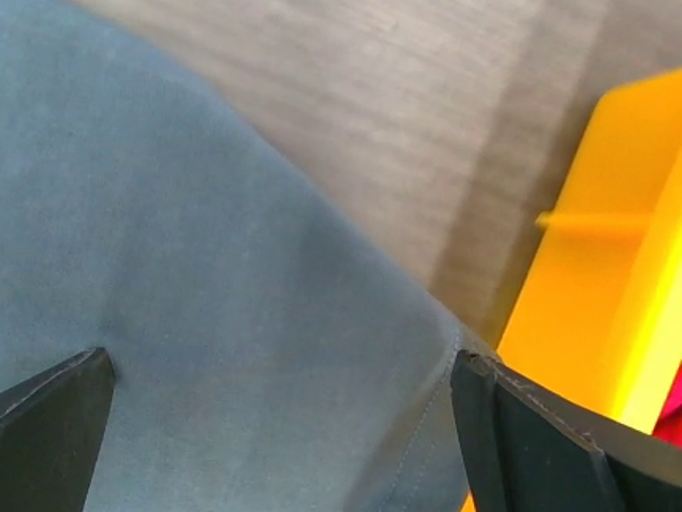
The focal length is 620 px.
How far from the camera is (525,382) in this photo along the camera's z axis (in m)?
0.125

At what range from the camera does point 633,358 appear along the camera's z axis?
0.133 metres

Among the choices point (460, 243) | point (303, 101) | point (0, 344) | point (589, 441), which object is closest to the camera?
point (589, 441)

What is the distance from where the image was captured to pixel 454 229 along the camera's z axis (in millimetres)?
184

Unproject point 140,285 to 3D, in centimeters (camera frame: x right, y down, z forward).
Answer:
(-5.0, 0.7, 14.9)

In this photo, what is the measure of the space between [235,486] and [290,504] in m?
0.018

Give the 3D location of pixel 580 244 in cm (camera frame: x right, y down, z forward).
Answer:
(6.4, -0.3, 17.2)

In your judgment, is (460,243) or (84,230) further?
(460,243)

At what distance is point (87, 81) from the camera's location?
0.140m

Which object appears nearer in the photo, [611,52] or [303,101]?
[303,101]

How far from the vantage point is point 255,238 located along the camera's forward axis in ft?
0.523

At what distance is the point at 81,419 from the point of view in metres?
0.127

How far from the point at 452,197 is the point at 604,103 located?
55mm

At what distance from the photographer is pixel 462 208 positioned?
0.184 meters

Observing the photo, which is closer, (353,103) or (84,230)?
(84,230)

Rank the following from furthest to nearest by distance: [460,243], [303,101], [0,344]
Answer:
[460,243] → [303,101] → [0,344]

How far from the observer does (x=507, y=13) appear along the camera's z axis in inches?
7.27

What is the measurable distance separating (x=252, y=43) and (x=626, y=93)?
0.107 metres

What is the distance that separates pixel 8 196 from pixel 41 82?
27 millimetres

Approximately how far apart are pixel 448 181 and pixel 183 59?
80mm

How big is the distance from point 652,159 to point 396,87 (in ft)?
0.220

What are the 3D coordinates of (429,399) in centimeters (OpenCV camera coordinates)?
(2.6, 4.2, 18.1)

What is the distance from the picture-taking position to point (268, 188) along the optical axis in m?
0.159
